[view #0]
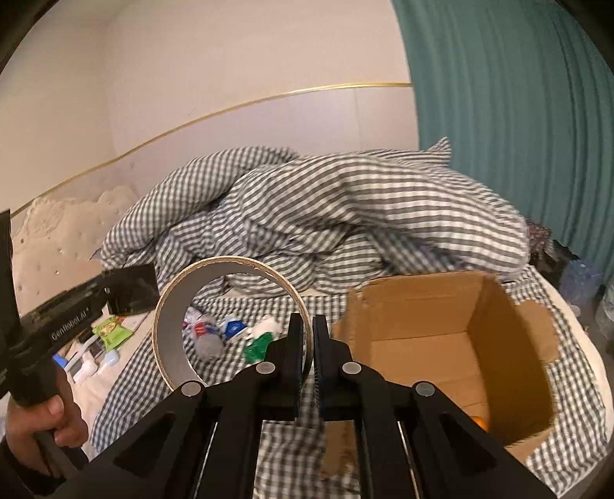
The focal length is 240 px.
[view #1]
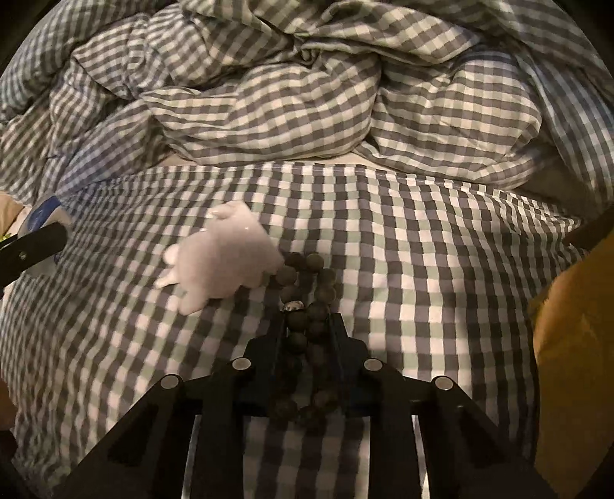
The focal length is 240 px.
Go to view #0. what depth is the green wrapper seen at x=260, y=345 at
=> 0.439 m.
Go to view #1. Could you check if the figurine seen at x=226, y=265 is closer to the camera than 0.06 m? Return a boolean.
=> False
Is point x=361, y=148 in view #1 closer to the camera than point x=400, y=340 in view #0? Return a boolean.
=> True
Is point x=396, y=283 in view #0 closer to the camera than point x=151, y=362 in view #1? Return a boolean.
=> False
